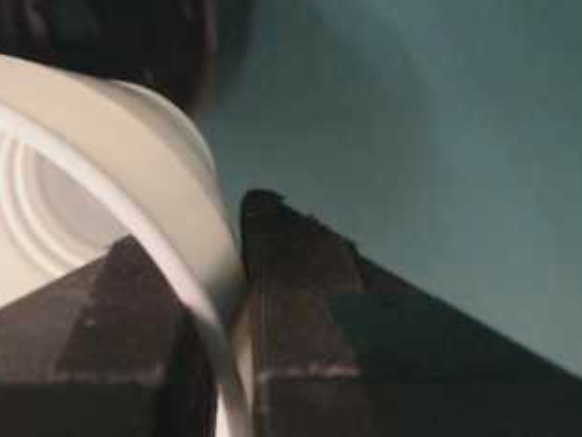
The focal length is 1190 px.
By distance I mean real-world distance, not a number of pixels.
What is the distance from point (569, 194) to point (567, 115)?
0.02 meters

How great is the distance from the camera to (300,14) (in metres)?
0.31

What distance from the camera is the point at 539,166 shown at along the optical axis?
0.32m

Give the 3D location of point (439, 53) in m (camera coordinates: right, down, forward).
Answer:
(0.039, -0.043, 0.312)

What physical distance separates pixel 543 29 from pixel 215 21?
9.2 cm

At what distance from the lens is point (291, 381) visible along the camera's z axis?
0.07 metres

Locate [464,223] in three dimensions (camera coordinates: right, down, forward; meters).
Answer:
(0.047, 0.001, 0.321)

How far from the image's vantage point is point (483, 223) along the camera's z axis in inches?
12.63

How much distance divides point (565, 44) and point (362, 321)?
0.24 meters

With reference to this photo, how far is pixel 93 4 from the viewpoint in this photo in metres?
0.31

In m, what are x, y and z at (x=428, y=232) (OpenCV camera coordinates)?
(0.038, 0.004, 0.323)

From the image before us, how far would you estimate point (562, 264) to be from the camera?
321mm

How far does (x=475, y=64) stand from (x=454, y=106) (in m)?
0.01

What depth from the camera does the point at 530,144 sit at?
1.031 ft

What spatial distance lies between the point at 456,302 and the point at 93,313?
25.2 cm

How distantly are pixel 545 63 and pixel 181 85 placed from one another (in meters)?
0.10

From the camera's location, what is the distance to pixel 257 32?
31.7 centimetres

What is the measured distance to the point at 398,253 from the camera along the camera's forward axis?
32.5 centimetres
